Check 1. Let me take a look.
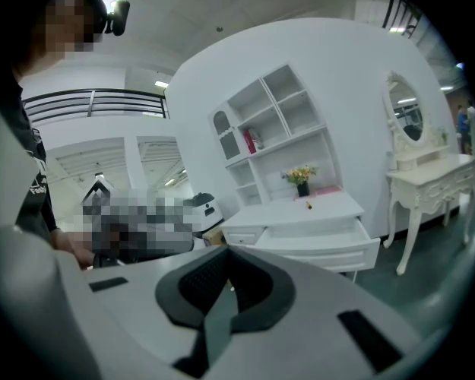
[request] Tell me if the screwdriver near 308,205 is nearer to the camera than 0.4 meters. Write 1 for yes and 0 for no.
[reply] 0
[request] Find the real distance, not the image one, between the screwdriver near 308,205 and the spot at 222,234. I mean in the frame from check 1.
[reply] 0.82 meters.
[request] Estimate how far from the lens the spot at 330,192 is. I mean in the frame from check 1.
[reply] 0.80 meters.
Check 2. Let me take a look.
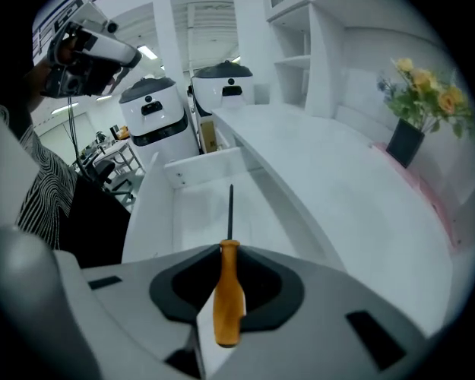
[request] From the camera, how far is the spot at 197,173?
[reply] 0.30 meters.
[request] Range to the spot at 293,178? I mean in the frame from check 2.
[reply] 0.15 meters.
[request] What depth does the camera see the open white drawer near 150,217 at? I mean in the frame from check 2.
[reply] 0.17 meters.
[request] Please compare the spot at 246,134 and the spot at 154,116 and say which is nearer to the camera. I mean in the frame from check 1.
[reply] The spot at 246,134.
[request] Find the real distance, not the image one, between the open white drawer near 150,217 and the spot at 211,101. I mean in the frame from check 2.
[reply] 1.00 meters.
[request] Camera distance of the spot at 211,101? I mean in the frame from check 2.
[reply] 0.79 meters.
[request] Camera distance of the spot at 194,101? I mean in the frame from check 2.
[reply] 0.90 meters.
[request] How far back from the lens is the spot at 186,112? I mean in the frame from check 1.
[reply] 1.72 meters.
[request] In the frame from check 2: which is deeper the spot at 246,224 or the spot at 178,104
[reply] The spot at 178,104.
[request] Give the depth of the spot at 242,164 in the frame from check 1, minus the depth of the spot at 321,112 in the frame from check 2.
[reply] 0.89 meters.
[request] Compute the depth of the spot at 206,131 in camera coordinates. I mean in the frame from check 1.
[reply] 1.57 meters.
